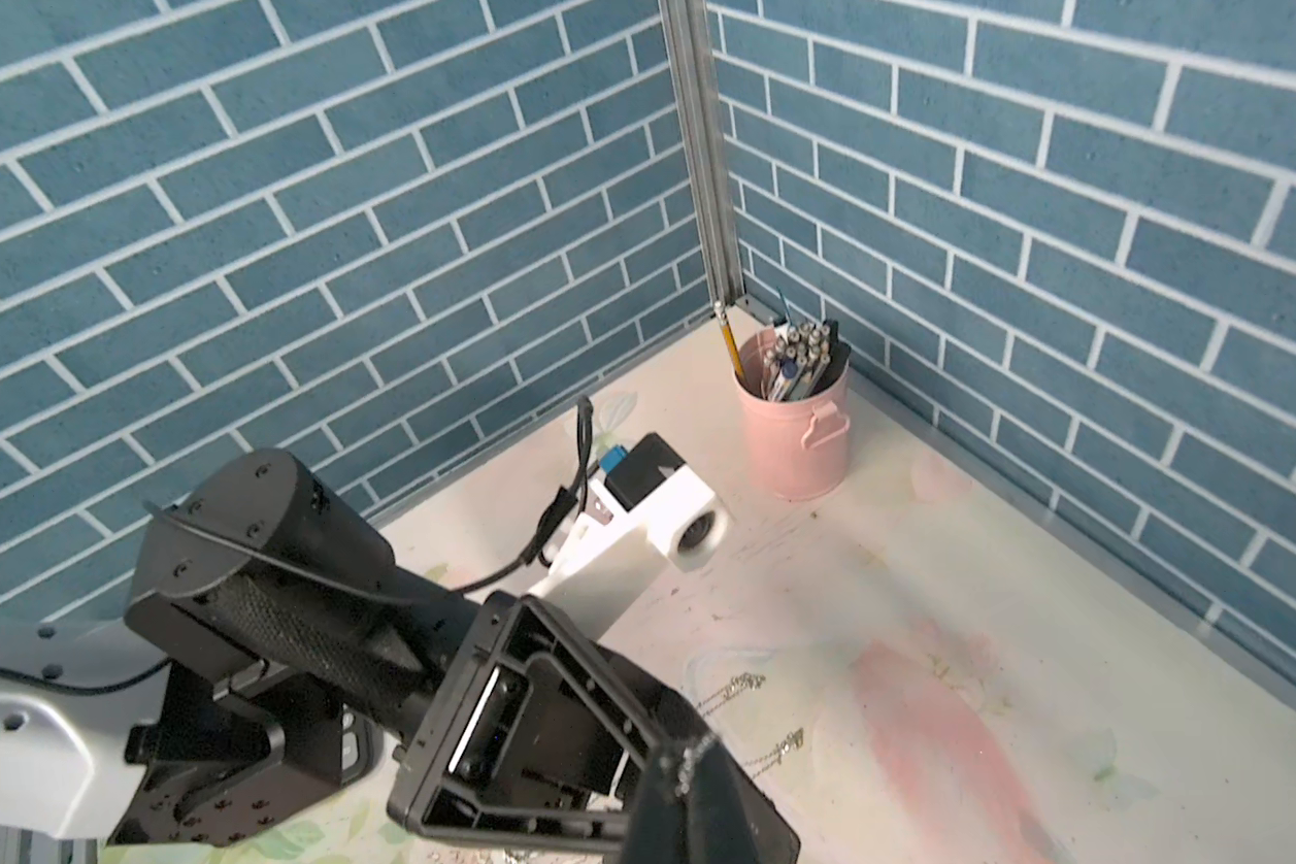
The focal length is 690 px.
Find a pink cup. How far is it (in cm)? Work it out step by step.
Pixel: (795, 436)
Opposite edges: (742, 414), (848, 415)
Size in pixels = √((848 - 742)² + (415 - 414)²) = 106 px
Physical size ≈ 8.5 cm
Distance from the camera = focal length × physical size / size in pixels = 690 × 8.5 / 106 = 55.3 cm
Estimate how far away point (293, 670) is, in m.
0.257
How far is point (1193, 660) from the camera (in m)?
0.467
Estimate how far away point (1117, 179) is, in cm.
40.5
